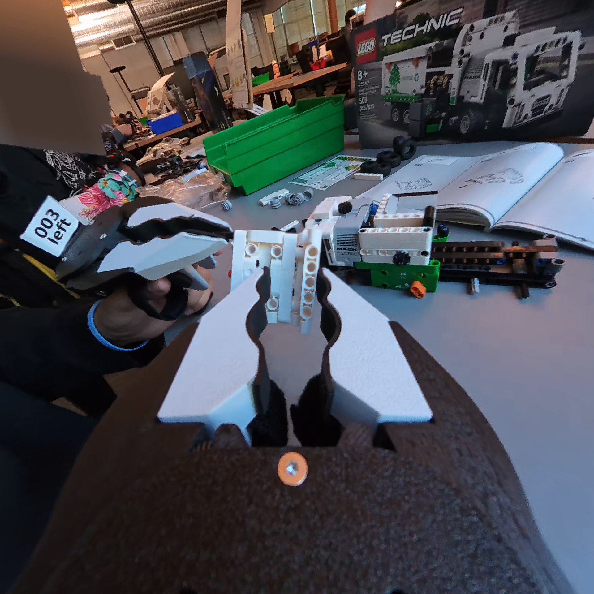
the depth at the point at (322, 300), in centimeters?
The camera is 13.1 centimeters from the point at (322, 300).

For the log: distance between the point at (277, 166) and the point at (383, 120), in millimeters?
Around 229 millimeters.

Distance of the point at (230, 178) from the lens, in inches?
About 19.9 inches.

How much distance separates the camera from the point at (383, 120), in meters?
It's 0.494 meters away.

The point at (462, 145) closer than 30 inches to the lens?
yes

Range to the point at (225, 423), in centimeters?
Looks like 6.0 centimeters.

